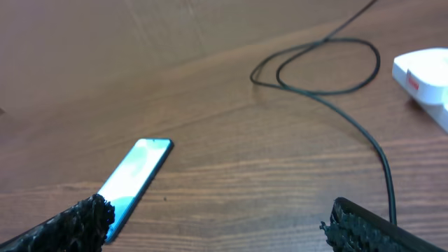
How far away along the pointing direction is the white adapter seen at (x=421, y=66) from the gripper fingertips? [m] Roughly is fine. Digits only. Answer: 0.17
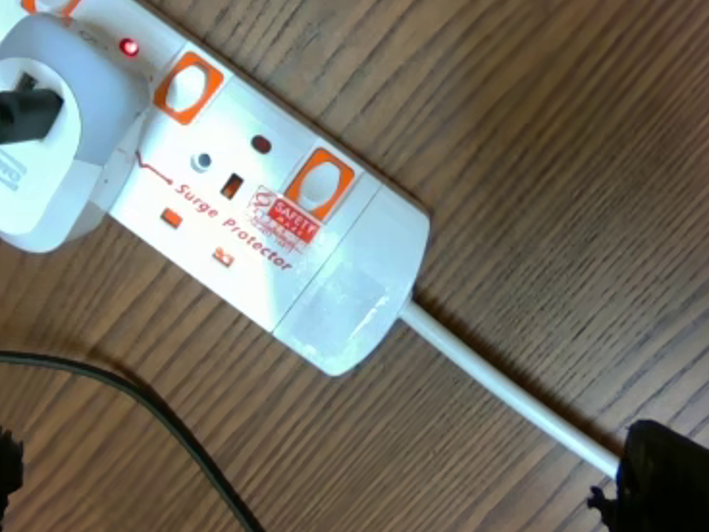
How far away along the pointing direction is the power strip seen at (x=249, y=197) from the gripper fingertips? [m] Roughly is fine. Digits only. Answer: 0.12
